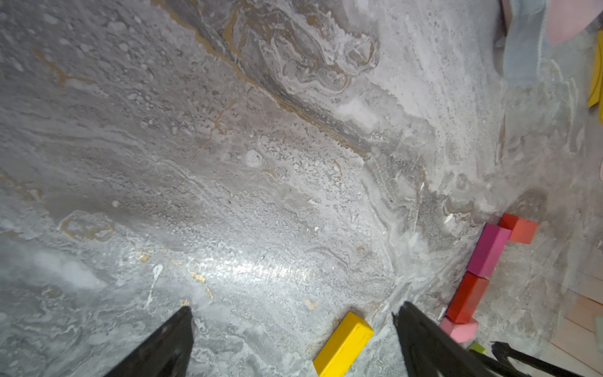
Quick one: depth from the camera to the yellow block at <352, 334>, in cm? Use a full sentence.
Along the camera's viewing axis, the yellow block at <352, 334> is 19.2 cm out.
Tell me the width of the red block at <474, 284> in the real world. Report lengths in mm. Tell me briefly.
For the red block at <474, 284>, the width is 31 mm.
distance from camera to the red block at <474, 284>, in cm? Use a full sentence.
The estimated depth of the red block at <474, 284> from the camera is 25.7 cm.
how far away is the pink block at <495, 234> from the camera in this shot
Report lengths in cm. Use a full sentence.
Seen from the camera, the pink block at <495, 234> lies at a depth of 24.6 cm.
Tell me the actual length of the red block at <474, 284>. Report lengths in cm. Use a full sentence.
Physically, the red block at <474, 284> is about 6.1 cm in length.
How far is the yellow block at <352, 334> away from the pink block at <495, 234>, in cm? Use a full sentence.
Measured point to point, the yellow block at <352, 334> and the pink block at <495, 234> are 20.2 cm apart.
